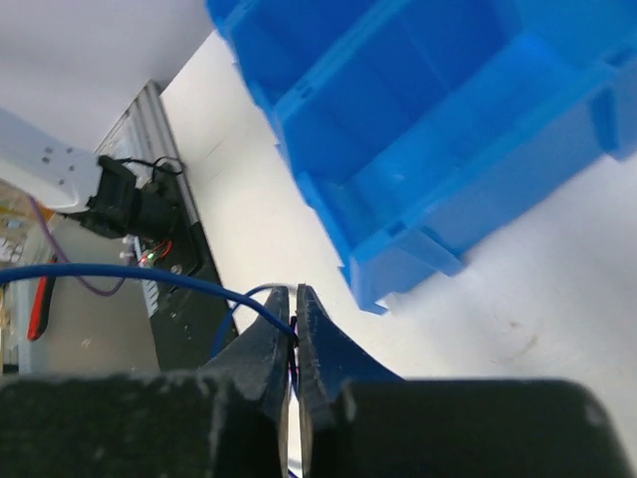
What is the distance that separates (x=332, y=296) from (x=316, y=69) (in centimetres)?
19.7

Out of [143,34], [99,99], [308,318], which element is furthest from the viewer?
[99,99]

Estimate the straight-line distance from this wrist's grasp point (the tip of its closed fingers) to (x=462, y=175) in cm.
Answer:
13.5

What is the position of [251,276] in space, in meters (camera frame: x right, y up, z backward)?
(-0.074, -0.041, -0.468)

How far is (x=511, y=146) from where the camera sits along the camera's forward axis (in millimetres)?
228

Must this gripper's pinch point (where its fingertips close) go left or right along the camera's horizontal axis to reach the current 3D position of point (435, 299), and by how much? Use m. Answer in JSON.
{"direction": "right", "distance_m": 0.101}

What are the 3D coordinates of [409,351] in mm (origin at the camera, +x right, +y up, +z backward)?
(72, -89, -344)

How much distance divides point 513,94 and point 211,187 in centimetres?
36.3

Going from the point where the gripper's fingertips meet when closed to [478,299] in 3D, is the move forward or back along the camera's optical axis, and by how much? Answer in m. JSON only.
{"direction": "forward", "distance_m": 0.177}

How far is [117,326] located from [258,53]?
0.417 m

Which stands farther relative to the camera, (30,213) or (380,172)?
(30,213)

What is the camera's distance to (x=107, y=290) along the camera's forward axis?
63.9 centimetres

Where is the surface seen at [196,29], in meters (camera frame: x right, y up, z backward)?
(-0.205, 0.351, -0.710)

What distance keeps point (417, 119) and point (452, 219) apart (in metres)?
0.148

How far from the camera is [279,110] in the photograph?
341 mm

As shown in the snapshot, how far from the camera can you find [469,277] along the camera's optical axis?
1.096 ft

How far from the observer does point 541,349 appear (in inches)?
11.54

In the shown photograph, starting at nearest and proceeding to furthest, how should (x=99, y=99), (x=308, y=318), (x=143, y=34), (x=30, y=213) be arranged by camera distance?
(x=308, y=318) → (x=143, y=34) → (x=99, y=99) → (x=30, y=213)

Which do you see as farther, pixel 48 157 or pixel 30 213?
pixel 30 213

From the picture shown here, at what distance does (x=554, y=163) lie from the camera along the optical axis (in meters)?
0.277

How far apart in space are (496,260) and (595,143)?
0.099m

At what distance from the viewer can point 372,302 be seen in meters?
0.320

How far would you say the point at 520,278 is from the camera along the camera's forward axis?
31.3 cm

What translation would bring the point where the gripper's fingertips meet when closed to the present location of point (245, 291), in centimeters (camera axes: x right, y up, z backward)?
(-7.2, -3.8, -31.9)

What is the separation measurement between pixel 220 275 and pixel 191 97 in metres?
0.308

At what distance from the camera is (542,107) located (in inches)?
8.77

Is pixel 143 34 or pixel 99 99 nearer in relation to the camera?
pixel 143 34
